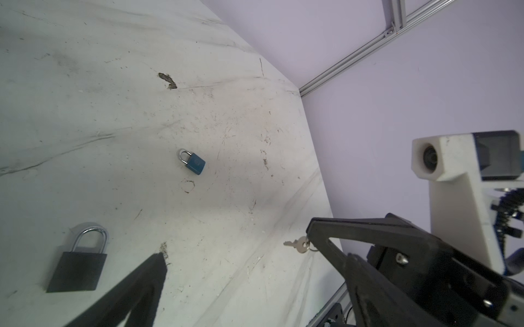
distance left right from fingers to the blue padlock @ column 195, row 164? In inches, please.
From here, 3.6 inches left.
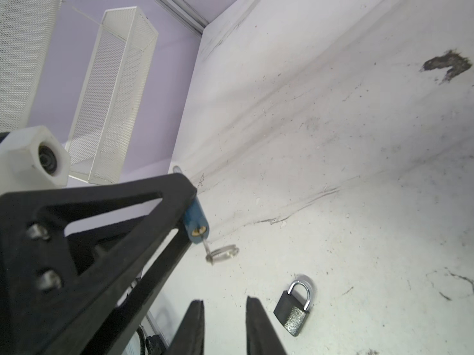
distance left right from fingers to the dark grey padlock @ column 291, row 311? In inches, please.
From here, 3.0 inches right.
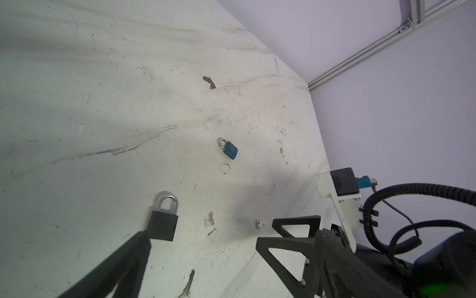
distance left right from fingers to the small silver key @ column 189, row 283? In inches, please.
From here, 2.2 inches left.
